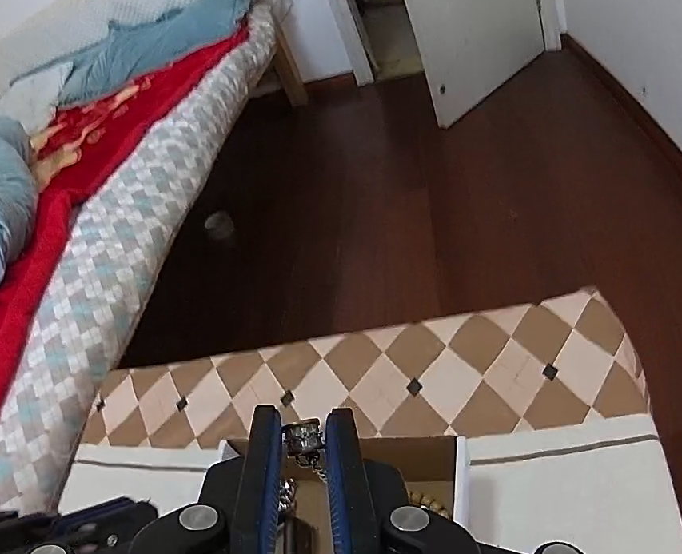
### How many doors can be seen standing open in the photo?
There is one open door.

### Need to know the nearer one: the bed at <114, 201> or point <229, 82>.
the bed at <114, 201>

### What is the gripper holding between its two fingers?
It is holding a small, shiny metallic piece of jewellery, with what looks like a chain hanging below.

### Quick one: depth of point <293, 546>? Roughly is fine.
12 in

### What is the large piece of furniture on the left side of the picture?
A bed

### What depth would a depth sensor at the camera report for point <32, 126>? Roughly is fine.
67 in

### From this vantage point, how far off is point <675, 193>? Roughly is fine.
43 in

